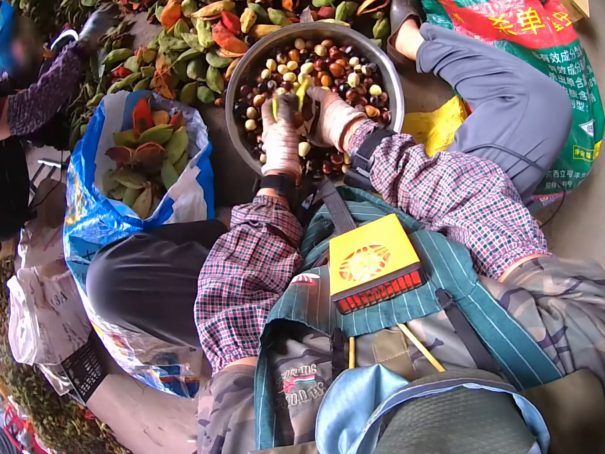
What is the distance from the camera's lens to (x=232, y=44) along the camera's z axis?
1.456 ft

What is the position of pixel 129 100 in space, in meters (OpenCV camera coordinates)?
(-0.427, -0.292, 0.496)

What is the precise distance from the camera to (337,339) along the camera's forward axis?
201mm

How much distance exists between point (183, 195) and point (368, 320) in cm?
32.6

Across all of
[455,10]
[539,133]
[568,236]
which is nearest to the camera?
[539,133]

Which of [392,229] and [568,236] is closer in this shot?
[392,229]

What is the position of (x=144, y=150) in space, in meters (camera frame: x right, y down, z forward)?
(-0.339, -0.157, 0.486)

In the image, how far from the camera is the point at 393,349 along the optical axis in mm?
185

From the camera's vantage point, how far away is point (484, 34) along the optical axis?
370 millimetres

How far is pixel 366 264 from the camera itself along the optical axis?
0.819 ft

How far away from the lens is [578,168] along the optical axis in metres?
0.344

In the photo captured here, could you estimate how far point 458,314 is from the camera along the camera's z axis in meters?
0.165

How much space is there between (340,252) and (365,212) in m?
0.085

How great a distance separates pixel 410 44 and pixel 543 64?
0.293 metres

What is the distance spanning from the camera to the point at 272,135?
1.265ft

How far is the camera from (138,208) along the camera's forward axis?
0.502 meters

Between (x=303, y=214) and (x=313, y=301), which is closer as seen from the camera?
(x=313, y=301)

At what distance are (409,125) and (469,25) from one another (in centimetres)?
29.2

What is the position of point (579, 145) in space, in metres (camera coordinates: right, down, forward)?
(0.581, -0.173, 0.320)

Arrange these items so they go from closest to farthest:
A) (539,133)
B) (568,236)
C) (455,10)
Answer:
(539,133)
(455,10)
(568,236)

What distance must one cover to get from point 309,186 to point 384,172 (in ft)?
0.429

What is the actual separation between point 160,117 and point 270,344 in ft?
1.839
